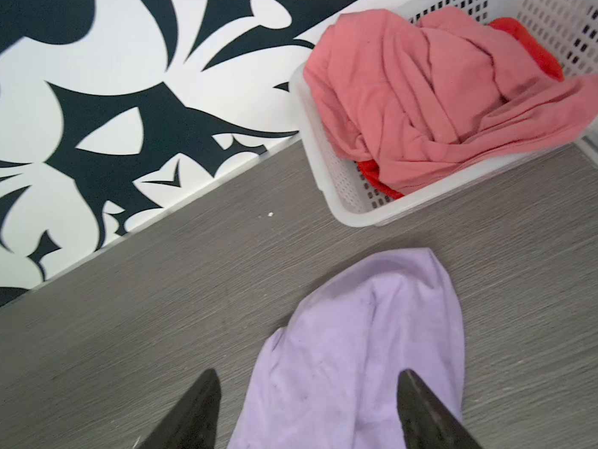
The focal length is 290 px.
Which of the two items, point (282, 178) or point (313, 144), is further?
point (282, 178)

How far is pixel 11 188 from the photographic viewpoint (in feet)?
1.508

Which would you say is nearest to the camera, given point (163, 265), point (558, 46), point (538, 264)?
point (538, 264)

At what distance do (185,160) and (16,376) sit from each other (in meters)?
0.494

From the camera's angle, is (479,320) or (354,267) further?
(354,267)

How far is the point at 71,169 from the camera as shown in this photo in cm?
46.2

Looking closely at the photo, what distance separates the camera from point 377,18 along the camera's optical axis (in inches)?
14.41

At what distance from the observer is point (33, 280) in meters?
0.633

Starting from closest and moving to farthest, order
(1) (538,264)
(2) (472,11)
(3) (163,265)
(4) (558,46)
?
(1) (538,264)
(4) (558,46)
(2) (472,11)
(3) (163,265)

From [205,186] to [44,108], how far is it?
0.246 meters

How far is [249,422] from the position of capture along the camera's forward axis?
0.362 m

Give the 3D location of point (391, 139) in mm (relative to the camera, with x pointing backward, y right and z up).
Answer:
(-346, 113, 97)

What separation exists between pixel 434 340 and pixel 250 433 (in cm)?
24.2

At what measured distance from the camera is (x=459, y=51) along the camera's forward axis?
313 mm

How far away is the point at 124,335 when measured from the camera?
494 mm

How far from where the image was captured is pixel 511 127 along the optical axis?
0.253 metres

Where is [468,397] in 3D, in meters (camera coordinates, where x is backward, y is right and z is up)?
(-0.286, 0.172, -0.163)

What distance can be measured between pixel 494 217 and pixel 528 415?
19.1 cm

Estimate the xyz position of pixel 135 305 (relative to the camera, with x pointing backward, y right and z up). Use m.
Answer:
(-0.510, -0.280, -0.130)

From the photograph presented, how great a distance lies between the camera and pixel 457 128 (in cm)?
30.5

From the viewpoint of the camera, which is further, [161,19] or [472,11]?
[472,11]

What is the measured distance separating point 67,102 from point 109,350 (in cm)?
36.4

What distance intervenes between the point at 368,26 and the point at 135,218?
0.519 m
